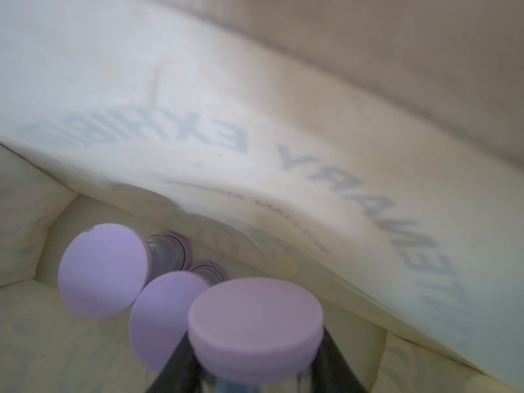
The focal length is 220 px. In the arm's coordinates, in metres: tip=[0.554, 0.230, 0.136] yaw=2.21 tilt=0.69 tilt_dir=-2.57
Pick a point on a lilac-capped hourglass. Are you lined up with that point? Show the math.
Lilac-capped hourglass: pixel (254, 313)
Where the gripper would land if it went straight down: (257, 320)
Gap right in the image ≈ -0.002 m
Gap up in the image ≈ 0.010 m
Image right, in the arm's axes = (cos(yaw), sin(yaw)) = (cos(2.21), sin(2.21)) = (-0.597, 0.803)
Image up, in the arm's axes = (-sin(yaw), cos(yaw)) = (-0.803, -0.597)
Move = gap right * image right + gap up * image up = -0.002 * (-0.597, 0.803) + 0.010 * (-0.803, -0.597) = (-0.007, -0.008) m
New position = tip + move = (0.554, 0.230) + (-0.007, -0.008) = (0.547, 0.222) m
Length of the move = sqrt((-0.007)^2 + (-0.008)^2) = 0.011 m
Lined up (within 0.02 m)? 0.011 < 0.02, so yes
